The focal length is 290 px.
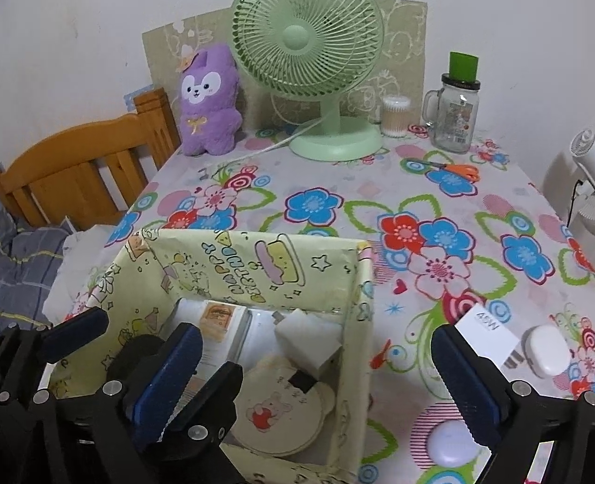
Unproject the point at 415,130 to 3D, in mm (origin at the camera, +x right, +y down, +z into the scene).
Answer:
(244, -235, 536)

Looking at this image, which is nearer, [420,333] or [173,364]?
[173,364]

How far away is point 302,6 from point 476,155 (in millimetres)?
400

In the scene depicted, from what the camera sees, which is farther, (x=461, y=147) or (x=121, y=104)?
(x=121, y=104)

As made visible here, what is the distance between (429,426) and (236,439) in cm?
14.5

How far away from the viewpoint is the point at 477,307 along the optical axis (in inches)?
8.31

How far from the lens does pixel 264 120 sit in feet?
1.944

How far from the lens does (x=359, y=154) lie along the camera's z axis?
1.499 ft

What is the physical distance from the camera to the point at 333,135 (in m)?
0.484

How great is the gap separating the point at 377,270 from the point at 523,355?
175 mm

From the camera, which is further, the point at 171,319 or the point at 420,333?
the point at 171,319

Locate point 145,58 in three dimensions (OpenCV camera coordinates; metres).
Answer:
(-0.347, -0.407, 0.484)

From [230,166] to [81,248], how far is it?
36.2cm

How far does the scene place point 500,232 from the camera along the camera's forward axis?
0.997ft

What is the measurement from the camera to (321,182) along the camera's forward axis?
41.8 cm

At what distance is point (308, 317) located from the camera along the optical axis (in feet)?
0.677

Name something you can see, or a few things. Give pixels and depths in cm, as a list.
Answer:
- white oval case [546, 351]: 17.1 cm
- bunny [210, 100]: 47.1 cm
- pale round puck [452, 443]: 15.2 cm
- white adapter [311, 337]: 19.5 cm
- yellow cartoon-print box [243, 262]: 21.6 cm

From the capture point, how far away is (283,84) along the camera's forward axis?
14.37 inches
